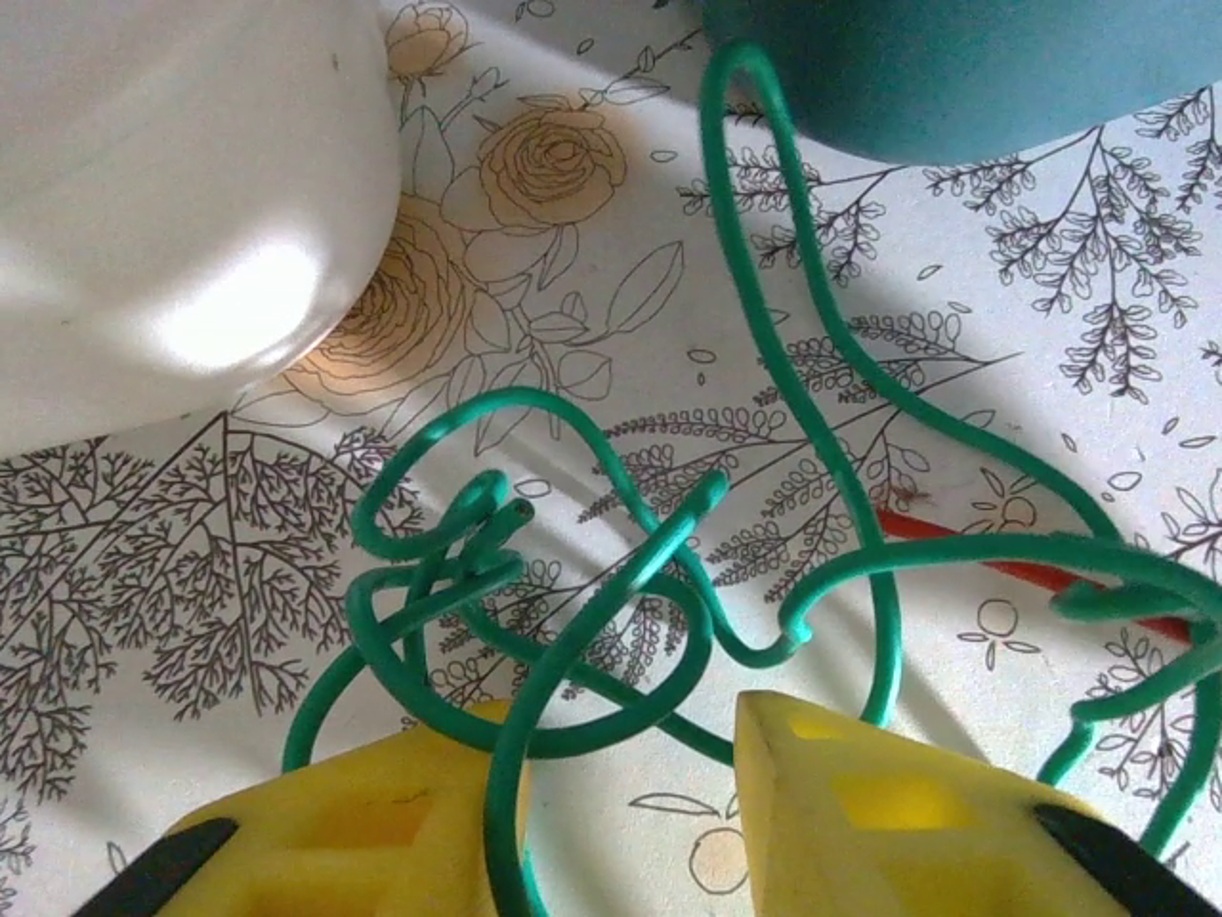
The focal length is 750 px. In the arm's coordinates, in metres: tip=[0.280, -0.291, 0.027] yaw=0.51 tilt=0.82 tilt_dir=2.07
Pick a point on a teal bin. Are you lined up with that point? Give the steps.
Teal bin: at (892, 81)
Where the gripper would land if lowered vertically: (631, 733)
Error right in the image ≈ 0.039 m
Error up in the image ≈ 0.086 m
Image right, in the arm's axes = (cos(yaw), sin(yaw)) = (cos(0.51), sin(0.51)) = (0.873, 0.488)
Image up, in the arm's axes = (-sin(yaw), cos(yaw)) = (-0.488, 0.873)
Move = error right × image right + error up × image up = 0.039 × (0.873, 0.488) + 0.086 × (-0.488, 0.873) = (-0.008, 0.094) m
New position = tip + move = (0.280, -0.291) + (-0.008, 0.094) = (0.272, -0.197) m
Length of the move = √((-0.008)² + 0.094²) = 0.094 m
Lined up (within 0.02 m)? 0.094 ≥ 0.02, so no
